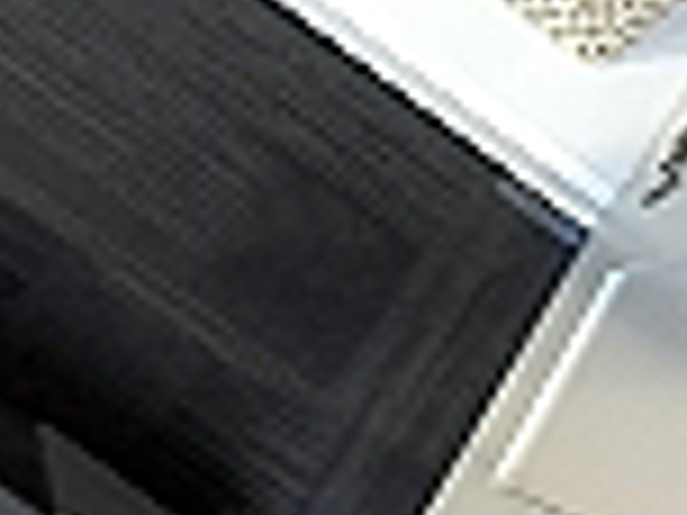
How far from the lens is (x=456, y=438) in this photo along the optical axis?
0.78m

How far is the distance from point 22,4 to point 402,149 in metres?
0.39

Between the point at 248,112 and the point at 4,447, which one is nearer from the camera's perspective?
the point at 4,447

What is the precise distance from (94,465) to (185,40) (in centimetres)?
41.9

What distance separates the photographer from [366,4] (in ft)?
2.37

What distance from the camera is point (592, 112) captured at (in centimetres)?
73.9

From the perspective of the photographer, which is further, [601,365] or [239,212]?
[239,212]

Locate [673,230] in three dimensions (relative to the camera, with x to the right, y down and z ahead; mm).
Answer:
(253, -21, 581)

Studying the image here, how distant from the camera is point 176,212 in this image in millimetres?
775

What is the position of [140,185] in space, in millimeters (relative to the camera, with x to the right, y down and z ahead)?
(-191, -69, 774)

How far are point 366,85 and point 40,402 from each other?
0.43m

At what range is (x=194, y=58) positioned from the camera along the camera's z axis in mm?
792

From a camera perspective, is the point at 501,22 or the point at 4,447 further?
the point at 501,22

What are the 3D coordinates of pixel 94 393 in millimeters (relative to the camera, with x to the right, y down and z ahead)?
(-224, 124, 751)

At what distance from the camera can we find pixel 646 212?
2.117 ft

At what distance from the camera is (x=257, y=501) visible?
0.76m

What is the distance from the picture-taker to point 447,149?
2.651ft

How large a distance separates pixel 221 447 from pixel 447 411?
0.22m

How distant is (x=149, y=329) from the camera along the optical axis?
2.494ft

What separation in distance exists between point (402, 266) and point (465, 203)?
0.307 ft

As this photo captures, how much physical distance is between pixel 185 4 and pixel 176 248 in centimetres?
24.4
